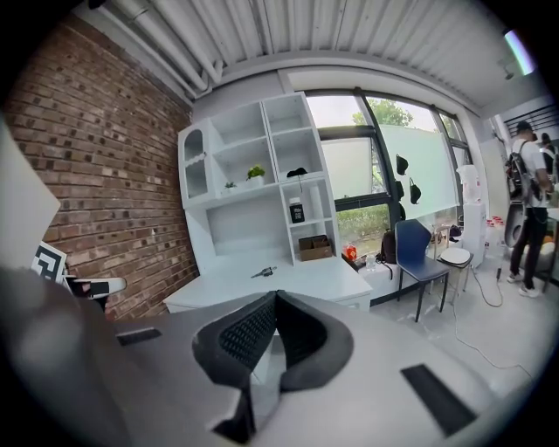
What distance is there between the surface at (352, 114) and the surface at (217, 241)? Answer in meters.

Roughly 2.124 m in a straight line.

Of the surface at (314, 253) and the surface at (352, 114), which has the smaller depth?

The surface at (314, 253), it seems.

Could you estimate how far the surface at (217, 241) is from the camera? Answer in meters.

1.151 m.

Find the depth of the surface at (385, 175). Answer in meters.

Its depth is about 1.217 m.

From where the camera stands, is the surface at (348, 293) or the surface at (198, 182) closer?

It's the surface at (348, 293).

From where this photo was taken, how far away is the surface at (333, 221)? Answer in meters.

Its depth is about 0.719 m.

